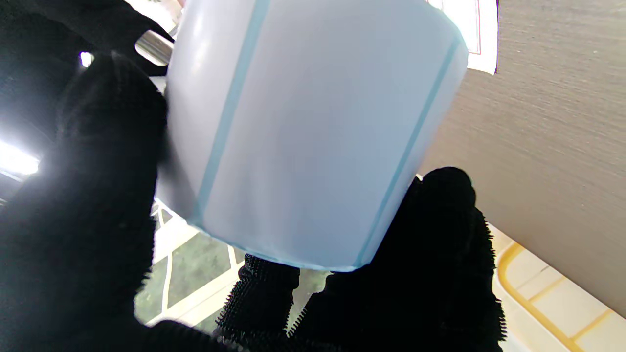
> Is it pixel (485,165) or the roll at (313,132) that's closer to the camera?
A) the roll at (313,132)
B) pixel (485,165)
A)
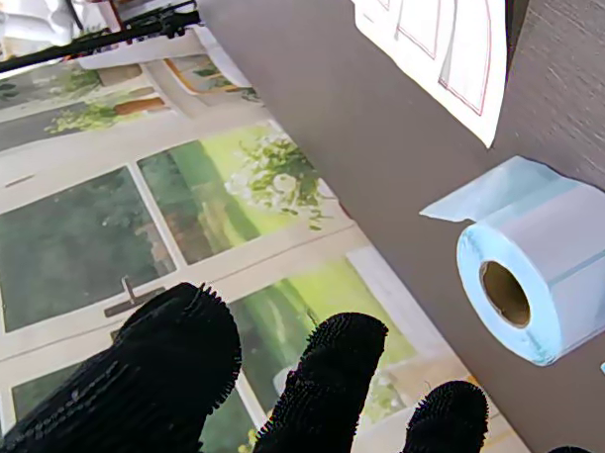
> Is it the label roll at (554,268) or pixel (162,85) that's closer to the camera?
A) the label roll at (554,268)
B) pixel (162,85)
A)
